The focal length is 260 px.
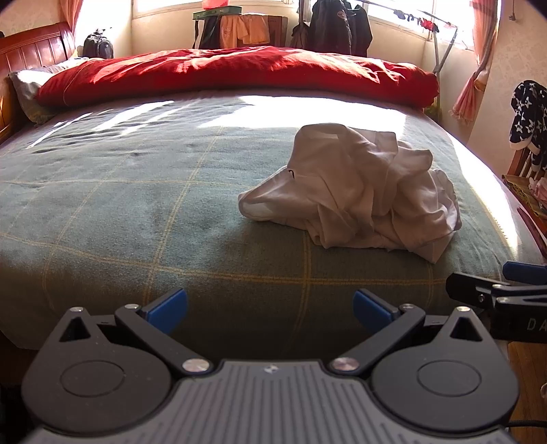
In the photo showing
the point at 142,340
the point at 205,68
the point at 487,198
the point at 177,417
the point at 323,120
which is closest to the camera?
the point at 177,417

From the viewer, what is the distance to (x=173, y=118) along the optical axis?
562 mm

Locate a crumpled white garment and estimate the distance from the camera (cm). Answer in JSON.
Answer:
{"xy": [359, 191], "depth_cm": 25.3}

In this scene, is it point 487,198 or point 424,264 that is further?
point 487,198

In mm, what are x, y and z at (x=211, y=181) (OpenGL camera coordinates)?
(-83, 69, -347)

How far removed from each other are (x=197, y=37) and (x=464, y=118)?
7.502 ft

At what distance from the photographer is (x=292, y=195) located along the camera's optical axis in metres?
0.271

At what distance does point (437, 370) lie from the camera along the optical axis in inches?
1.94

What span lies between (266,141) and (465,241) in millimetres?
375

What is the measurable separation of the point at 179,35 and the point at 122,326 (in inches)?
108.40

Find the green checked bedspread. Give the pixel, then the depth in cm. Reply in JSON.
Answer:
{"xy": [136, 205], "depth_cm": 30.4}

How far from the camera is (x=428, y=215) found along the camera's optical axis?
0.233 metres

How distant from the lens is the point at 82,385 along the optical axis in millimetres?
41

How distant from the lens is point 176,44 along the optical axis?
188.7cm

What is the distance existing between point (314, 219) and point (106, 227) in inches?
9.89

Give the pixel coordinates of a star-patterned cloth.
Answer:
(528, 112)

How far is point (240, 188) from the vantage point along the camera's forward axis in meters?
0.340

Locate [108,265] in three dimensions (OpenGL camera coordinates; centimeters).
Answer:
(-17.7, -3.8, -23.7)

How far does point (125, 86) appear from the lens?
716 mm

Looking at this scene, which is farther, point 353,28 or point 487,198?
point 353,28
